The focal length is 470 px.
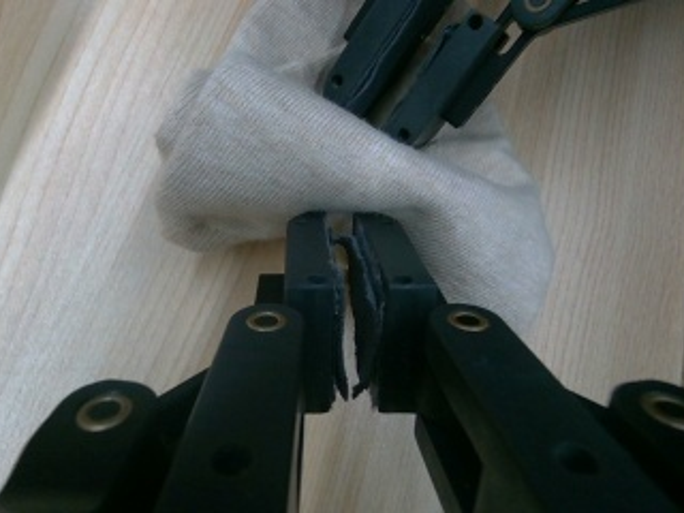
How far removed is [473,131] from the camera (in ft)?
0.365

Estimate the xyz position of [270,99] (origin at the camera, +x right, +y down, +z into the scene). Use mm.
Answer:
(-14, -30, 86)

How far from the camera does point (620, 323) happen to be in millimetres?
141

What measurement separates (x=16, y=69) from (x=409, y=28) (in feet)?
0.374

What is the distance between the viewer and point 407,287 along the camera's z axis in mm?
72

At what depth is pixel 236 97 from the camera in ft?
0.279

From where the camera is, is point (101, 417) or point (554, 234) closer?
point (101, 417)

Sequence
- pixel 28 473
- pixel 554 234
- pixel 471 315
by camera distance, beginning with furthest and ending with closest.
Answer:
pixel 554 234, pixel 471 315, pixel 28 473

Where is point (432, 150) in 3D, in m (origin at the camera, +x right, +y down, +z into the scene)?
(0.021, -0.024, 0.108)

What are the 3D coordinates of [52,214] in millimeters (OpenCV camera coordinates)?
(-79, -11, 121)

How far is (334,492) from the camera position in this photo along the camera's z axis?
0.117 metres

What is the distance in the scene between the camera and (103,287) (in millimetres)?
119

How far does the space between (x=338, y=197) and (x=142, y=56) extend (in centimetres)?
8.9

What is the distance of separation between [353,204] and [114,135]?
0.081 metres

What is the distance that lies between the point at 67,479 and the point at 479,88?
104mm

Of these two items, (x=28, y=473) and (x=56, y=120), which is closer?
(x=28, y=473)

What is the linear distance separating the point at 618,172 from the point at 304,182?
11.4cm

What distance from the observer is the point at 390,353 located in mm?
76

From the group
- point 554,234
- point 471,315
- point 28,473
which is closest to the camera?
point 28,473

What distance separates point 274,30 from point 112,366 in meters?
0.091

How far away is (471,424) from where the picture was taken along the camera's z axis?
5.7cm

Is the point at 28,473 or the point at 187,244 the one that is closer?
the point at 28,473

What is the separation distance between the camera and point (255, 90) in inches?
3.38
